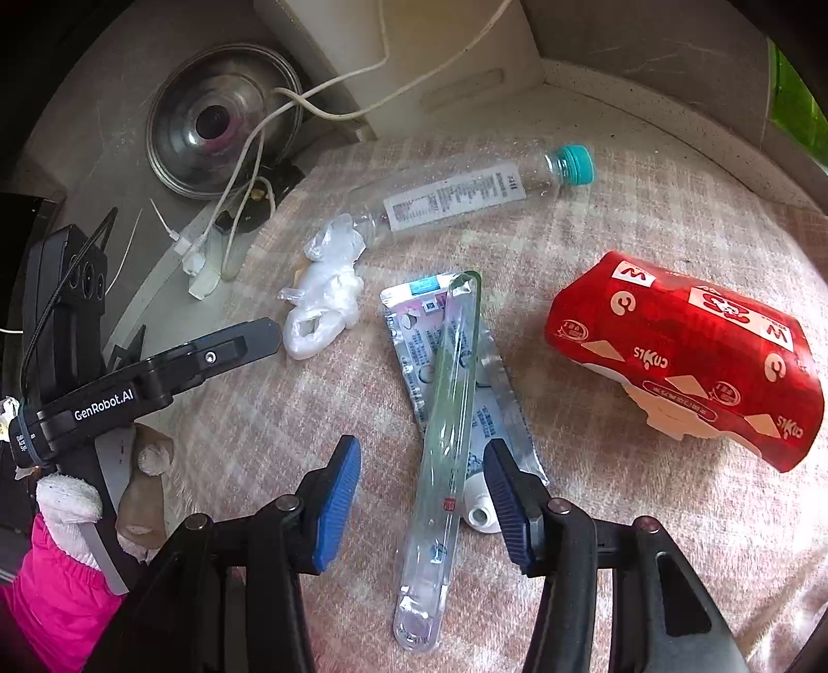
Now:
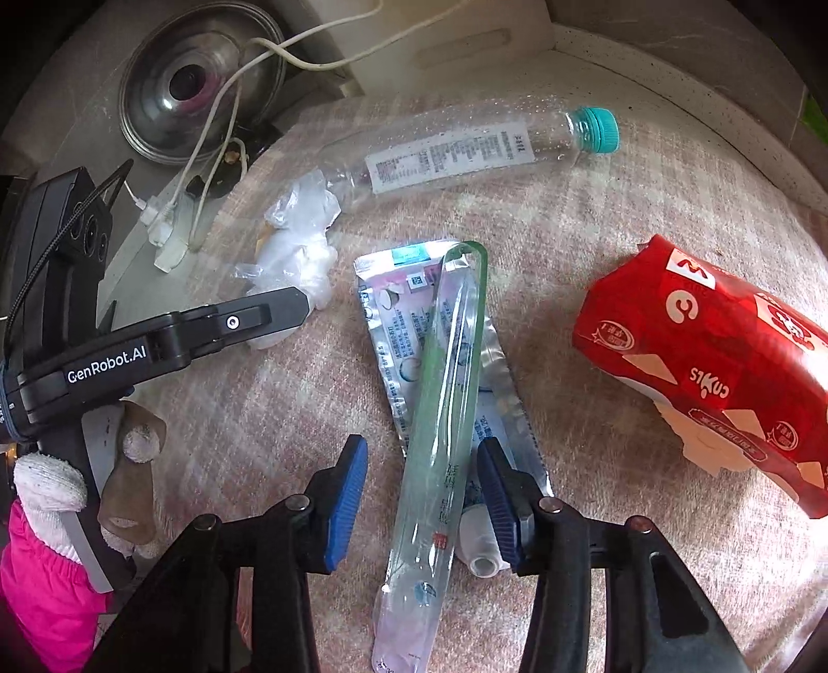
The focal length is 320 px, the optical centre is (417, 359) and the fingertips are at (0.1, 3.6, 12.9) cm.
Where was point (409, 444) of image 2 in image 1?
[426, 433]
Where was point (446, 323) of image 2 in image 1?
[453, 336]
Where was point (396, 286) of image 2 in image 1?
[414, 311]
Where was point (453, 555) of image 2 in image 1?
[460, 517]
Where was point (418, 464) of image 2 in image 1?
[432, 448]
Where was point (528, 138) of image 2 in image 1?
[519, 177]
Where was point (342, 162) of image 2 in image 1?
[364, 206]
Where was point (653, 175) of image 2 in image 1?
[628, 199]
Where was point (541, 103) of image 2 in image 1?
[525, 148]
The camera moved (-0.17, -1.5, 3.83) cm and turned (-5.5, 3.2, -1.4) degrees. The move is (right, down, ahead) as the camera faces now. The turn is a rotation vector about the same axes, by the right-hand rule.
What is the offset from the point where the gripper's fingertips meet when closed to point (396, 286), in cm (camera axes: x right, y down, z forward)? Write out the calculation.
Match in image 1: (414, 311)
Lens distortion: too large to triangulate
Depth by eye: about 16.1 cm
Right of the camera = (x - centre x) * depth / focal length = (396 - 417) * 16.1 / 320 = -1.1 cm
Down from the camera = (y - centre y) * depth / focal length = (286 - 359) * 16.1 / 320 = -3.7 cm
Offset = (right, down, depth) - fingertips = (-1.1, -3.7, 16.1) - (0.1, 3.6, 12.9) = (-1.2, -7.3, 3.2) cm
Between the fingers? no
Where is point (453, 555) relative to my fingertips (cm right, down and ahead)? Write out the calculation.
Match in image 1: (460, 517)
Lens distortion: too large to triangulate
Depth by eye: about 11.7 cm
Right of the camera: about 1.5 cm
Down from the camera: about 8.3 cm
Offset = (right, down, depth) - fingertips = (1.5, 8.3, 11.7) - (0.1, 3.6, 12.9) = (1.4, 4.7, -1.2) cm
Between the fingers? no
